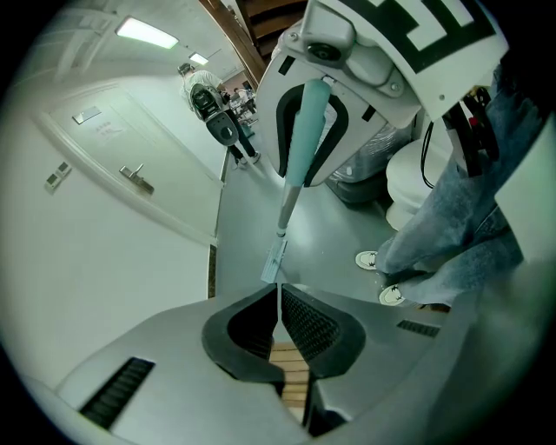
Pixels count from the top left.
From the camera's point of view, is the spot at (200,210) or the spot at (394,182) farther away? spot at (200,210)
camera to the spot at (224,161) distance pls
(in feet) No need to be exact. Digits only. 9
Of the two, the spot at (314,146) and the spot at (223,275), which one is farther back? spot at (223,275)
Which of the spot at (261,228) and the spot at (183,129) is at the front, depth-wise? spot at (261,228)
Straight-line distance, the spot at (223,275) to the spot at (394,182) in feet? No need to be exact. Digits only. 5
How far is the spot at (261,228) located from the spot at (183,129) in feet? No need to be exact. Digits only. 7
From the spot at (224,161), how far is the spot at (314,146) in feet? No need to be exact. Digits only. 10
